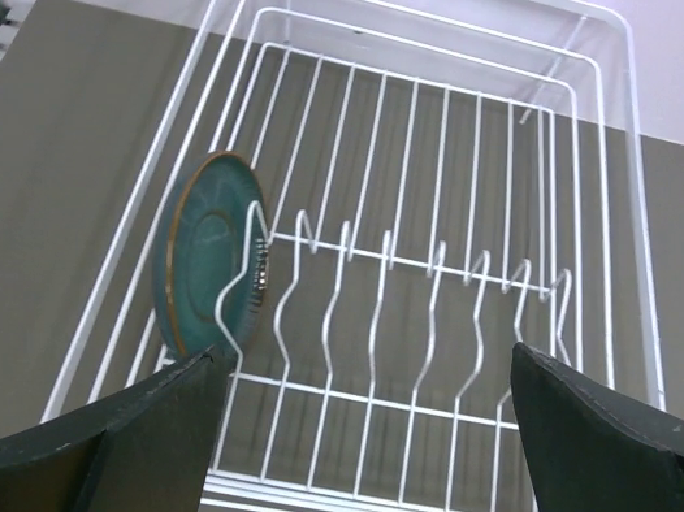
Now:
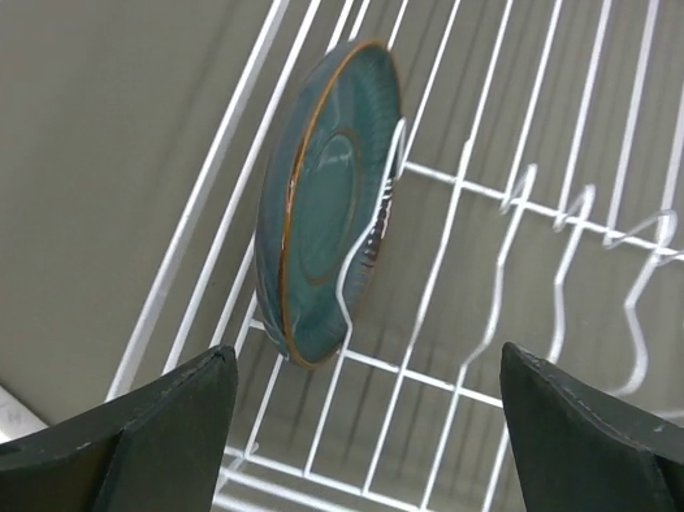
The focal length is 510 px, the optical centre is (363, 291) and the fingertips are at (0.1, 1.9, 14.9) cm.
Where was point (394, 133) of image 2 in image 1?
[250, 207]
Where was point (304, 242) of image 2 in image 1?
[192, 290]
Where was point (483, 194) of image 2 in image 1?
[335, 249]
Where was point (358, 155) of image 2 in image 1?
[233, 229]
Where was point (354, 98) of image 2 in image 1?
[220, 189]
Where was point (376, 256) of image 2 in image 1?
[261, 304]
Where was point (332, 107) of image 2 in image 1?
[200, 194]
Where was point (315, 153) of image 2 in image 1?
[191, 227]
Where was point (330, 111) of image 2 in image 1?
[199, 197]
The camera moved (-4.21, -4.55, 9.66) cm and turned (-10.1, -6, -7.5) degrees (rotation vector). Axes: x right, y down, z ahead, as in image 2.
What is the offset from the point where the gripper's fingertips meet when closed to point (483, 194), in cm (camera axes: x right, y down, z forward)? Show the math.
Same point in image 1: (335, 249)
Lens distortion: small
With the camera's turn undone = (335, 249) rotated by (10.1, 6, 7.5) degrees = (400, 156)
Disparity in x = 400 - 483 = -83 px
Pixels from centre = 400 - 363 = 37 px
Depth = (focal length × move right - pixels from centre × move ahead) / disparity = (510 × (-4.21) - 37 × 9.66) / (-83) = (-2147.1 - 357.42) / (-83) = -2504.52 / (-83) = 30.2 cm
Right of the camera = (x - centre x) × depth / focal length = (483 - 363) × 30.2 / 510 = 7.1 cm
Down from the camera = (y - centre y) × depth / focal length = (194 - 291) × 30.2 / 510 = -5.7 cm
Offset = (right, down, depth) - fingertips = (7.1, -5.7, 30.2) - (0.1, 1.9, 14.9) = (7.0, -7.6, 15.3) cm
Between the fingers? no
